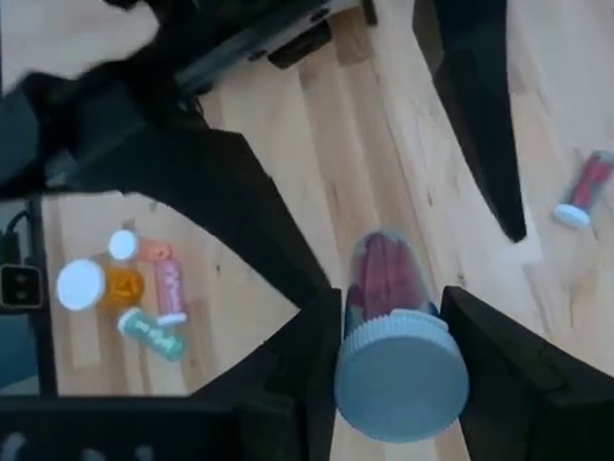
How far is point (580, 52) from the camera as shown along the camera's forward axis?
37.5 cm

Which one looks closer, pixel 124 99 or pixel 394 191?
pixel 124 99

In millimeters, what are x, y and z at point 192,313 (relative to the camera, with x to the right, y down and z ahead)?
(-112, 82, 442)

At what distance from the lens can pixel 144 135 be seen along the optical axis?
0.107 metres

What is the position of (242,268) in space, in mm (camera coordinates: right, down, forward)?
(-62, 37, 434)

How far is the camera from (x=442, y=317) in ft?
0.316

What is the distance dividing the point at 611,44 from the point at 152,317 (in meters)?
0.503

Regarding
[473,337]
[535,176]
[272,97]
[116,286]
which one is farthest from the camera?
[272,97]

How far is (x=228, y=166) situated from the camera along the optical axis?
121 mm

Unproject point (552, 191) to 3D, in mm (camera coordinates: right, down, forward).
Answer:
(214, -34, 363)

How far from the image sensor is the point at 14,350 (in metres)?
0.778

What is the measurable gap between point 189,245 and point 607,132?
1.331 feet

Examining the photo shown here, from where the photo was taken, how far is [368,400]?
84 millimetres

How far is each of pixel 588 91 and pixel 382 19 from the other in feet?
0.685

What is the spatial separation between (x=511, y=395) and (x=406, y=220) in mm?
338

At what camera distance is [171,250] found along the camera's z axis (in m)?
0.459

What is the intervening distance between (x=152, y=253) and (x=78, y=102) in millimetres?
354

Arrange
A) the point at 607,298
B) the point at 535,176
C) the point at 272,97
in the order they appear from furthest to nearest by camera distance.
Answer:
the point at 272,97
the point at 535,176
the point at 607,298

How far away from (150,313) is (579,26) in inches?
19.42

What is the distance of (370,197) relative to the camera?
0.410 meters

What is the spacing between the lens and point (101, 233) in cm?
48.8

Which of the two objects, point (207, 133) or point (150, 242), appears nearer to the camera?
point (207, 133)

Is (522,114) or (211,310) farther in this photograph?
(211,310)
